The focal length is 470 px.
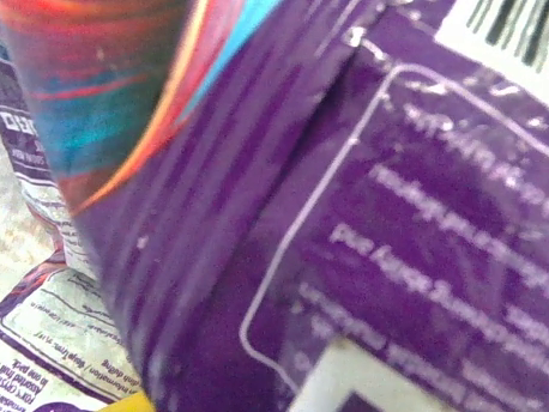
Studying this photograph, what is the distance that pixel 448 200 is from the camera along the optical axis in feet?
0.16

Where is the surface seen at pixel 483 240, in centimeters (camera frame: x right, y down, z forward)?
(2.2, 0.4, 4.9)

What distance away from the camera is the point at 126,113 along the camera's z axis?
6.3 centimetres

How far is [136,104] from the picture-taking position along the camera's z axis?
2.45 inches

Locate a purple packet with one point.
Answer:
(428, 210)

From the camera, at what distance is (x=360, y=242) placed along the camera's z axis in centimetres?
5.1

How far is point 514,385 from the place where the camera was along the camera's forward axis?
0.05m

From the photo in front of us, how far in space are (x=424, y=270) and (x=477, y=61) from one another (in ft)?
0.08

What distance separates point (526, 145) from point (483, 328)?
0.066 feet

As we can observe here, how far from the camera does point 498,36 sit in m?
0.05

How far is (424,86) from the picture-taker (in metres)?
0.05

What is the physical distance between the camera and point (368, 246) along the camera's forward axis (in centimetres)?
5.1

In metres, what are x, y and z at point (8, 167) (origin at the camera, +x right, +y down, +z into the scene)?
(-0.227, -0.033, 0.399)
